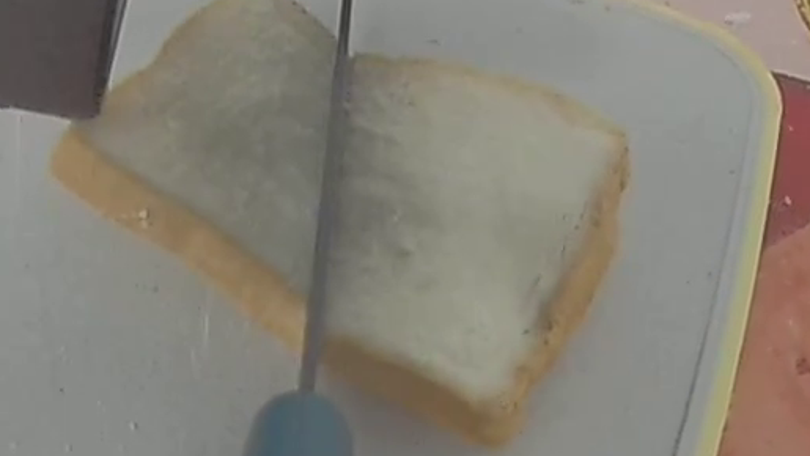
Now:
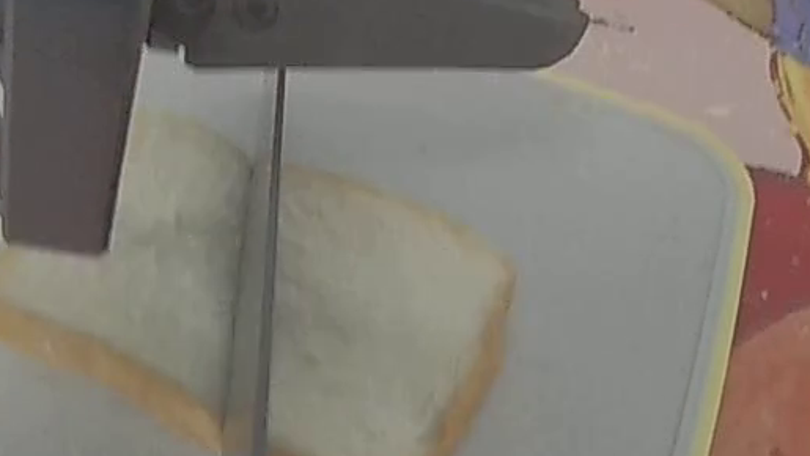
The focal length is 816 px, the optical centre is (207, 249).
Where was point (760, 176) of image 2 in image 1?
[785, 83]
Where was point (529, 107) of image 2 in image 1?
[543, 5]
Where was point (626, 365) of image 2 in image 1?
[648, 264]
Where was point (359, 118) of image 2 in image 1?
out of view
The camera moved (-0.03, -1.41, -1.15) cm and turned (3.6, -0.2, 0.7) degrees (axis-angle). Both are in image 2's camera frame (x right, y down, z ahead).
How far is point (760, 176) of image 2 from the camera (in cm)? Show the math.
In image 1: (785, 83)
Lens distortion: too large to triangulate
Estimated depth ≈ 21.0 cm
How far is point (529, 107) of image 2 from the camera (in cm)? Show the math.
In image 1: (543, 5)
Lens distortion: too large to triangulate
Estimated depth ≈ 22.5 cm
